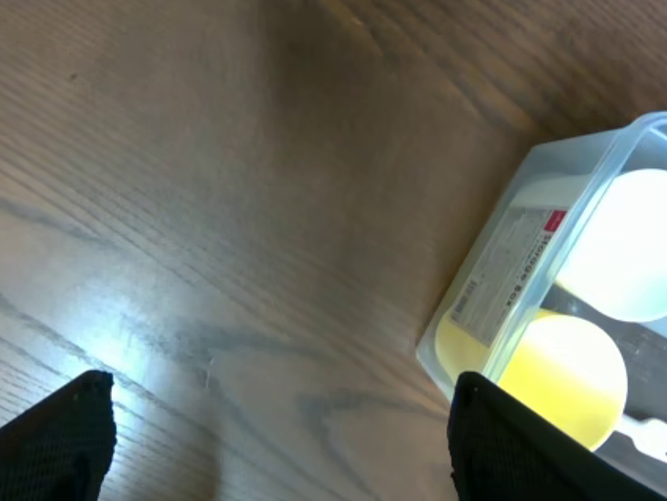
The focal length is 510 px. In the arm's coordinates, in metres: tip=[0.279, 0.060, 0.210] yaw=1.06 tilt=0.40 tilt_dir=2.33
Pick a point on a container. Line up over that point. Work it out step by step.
Container: at (502, 287)
Where the gripper would land: (228, 245)
Error right in the image ≈ 0.140 m
Error up in the image ≈ -0.014 m
Image right, in the arm's axes = (cos(yaw), sin(yaw)) = (cos(1.06), sin(1.06)) = (0.489, 0.872)
Image up, in the arm's axes = (-sin(yaw), cos(yaw)) = (-0.872, 0.489)
Move = error right · image right + error up · image up = 0.140 · (0.489, 0.872) + (-0.014) · (-0.872, 0.489) = (0.081, 0.115) m
Goal = tip + move = (0.279, 0.060) + (0.081, 0.115) = (0.360, 0.175) m
Length of the move = √(0.081² + 0.115²) = 0.141 m
Lined up before moving (within 0.02 m)? 0.141 ≥ 0.02, so no
